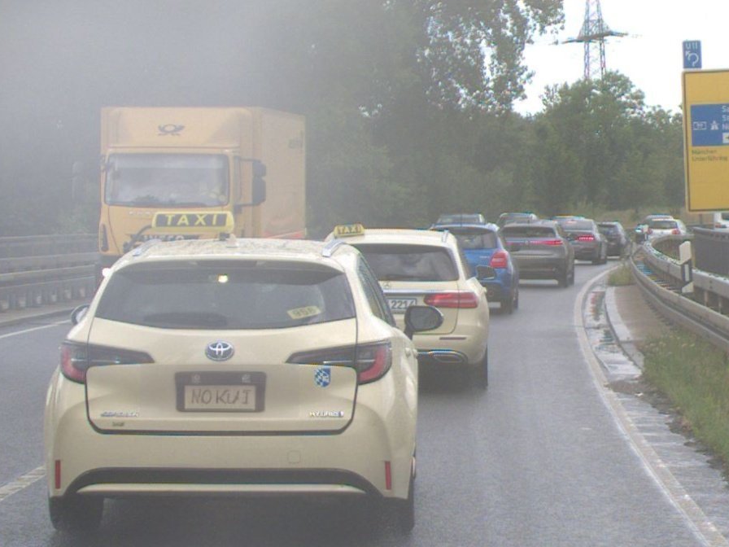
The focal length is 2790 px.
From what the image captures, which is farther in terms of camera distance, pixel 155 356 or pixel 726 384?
pixel 726 384

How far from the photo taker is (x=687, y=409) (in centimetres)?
2281

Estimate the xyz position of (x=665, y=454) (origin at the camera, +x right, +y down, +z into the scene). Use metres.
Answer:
(2.01, 1.20, 18.55)

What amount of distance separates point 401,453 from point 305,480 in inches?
18.1

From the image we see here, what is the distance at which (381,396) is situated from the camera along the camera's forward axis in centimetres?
1249

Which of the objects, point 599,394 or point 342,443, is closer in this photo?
point 342,443

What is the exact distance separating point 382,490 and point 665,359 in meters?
18.4

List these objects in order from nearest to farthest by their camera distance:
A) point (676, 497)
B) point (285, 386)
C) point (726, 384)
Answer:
point (285, 386) → point (676, 497) → point (726, 384)

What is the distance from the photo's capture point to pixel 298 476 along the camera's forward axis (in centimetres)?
1239

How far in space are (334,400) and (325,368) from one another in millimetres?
184

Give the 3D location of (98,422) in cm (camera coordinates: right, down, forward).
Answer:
(-119, 66, 1249)

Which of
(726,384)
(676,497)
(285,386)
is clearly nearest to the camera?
(285,386)

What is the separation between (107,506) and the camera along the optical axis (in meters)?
12.6

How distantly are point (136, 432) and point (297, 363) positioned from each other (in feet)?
2.57

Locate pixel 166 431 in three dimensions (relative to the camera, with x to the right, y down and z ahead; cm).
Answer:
(-88, 70, 1244)

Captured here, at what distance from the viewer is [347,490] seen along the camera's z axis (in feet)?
41.5

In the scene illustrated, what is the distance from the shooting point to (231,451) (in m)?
12.4

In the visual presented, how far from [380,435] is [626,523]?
2041mm

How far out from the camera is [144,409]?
1247cm

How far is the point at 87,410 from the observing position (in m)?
12.5

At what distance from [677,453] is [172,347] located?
7.13 m

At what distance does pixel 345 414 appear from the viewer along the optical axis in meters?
12.4

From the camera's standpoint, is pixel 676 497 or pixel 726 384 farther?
pixel 726 384
